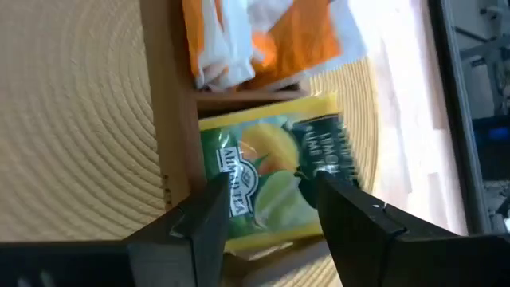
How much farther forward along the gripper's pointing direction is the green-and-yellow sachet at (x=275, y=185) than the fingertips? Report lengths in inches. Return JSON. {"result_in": 0.3}
